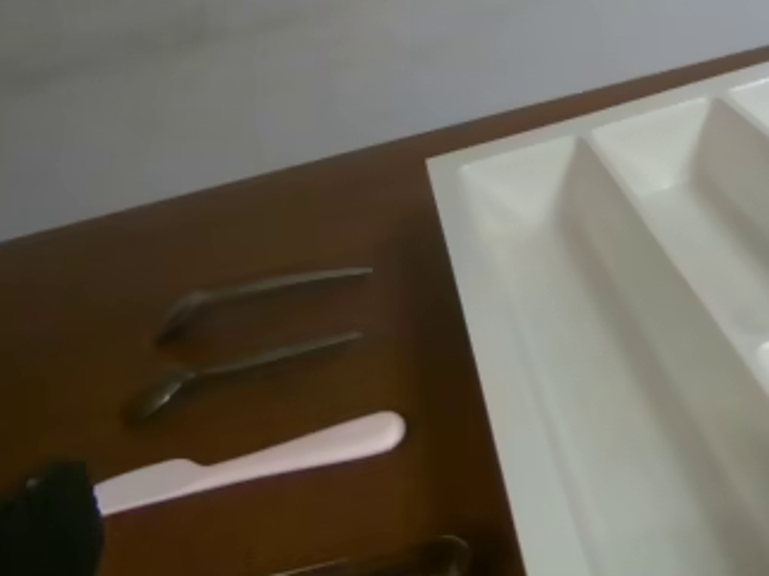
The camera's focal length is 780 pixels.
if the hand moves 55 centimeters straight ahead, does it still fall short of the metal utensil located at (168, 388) No.
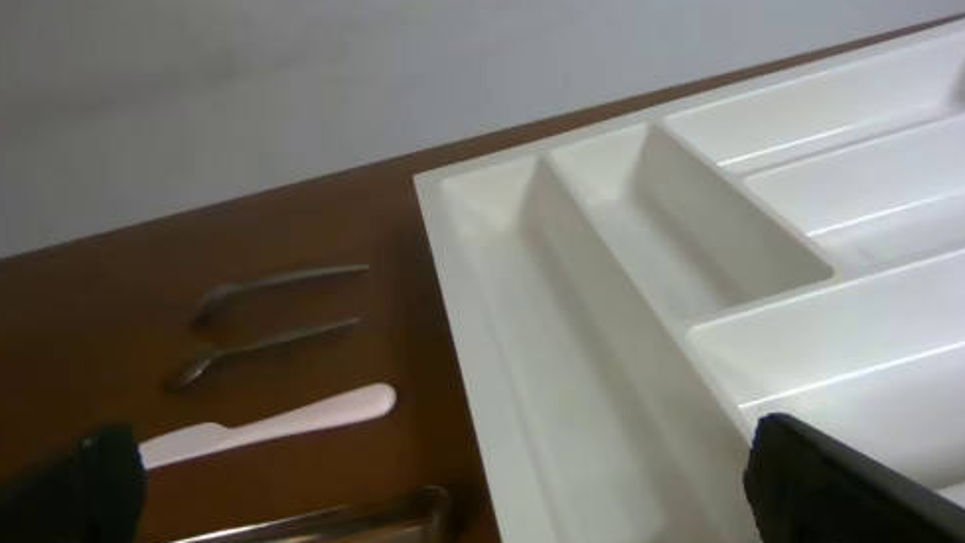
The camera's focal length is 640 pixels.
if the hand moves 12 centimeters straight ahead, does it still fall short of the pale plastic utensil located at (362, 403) Yes.
